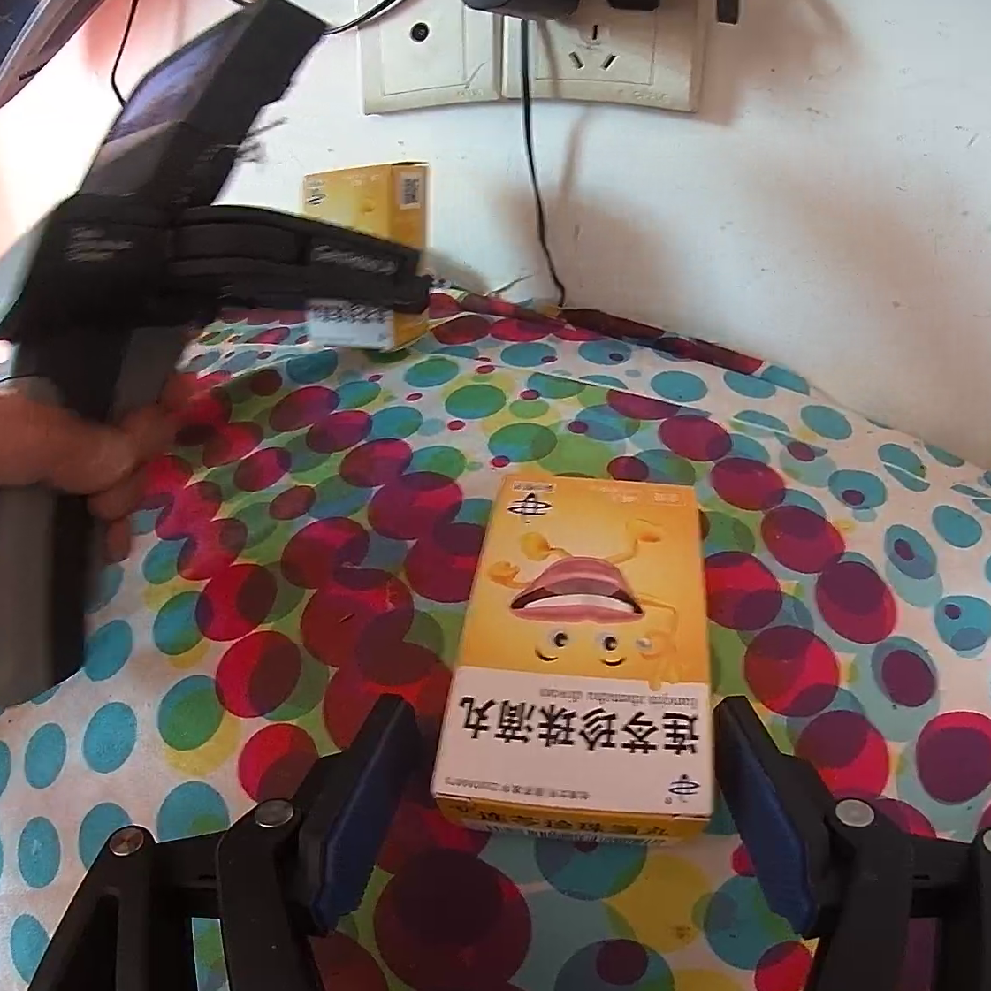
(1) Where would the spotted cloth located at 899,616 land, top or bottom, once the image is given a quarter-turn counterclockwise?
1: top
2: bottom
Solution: 1
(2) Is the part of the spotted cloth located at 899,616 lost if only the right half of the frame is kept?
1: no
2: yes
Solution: 1
